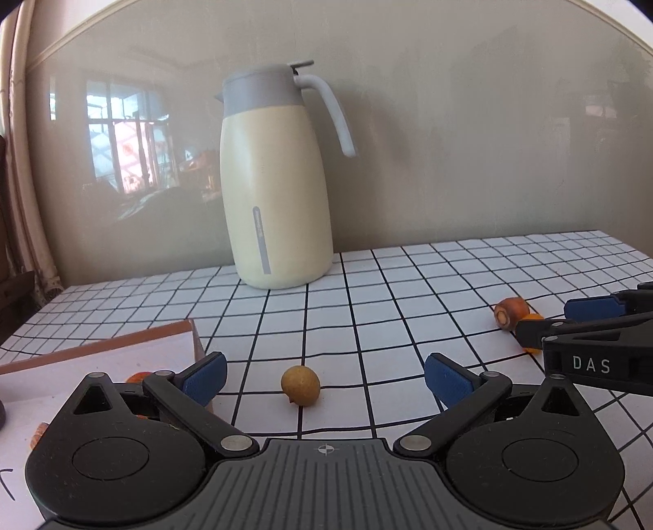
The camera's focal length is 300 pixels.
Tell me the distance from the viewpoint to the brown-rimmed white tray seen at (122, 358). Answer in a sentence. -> The brown-rimmed white tray seen at (122, 358) has a depth from the camera of 0.215 meters.
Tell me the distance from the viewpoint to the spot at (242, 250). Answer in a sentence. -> The spot at (242, 250) has a depth from the camera of 0.362 meters.
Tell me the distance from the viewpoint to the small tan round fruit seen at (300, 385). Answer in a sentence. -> The small tan round fruit seen at (300, 385) has a depth from the camera of 0.194 meters.
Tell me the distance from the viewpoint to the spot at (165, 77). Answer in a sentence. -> The spot at (165, 77) has a depth from the camera of 0.377 meters.
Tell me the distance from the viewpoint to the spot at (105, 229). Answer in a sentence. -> The spot at (105, 229) has a depth from the camera of 0.481 meters.
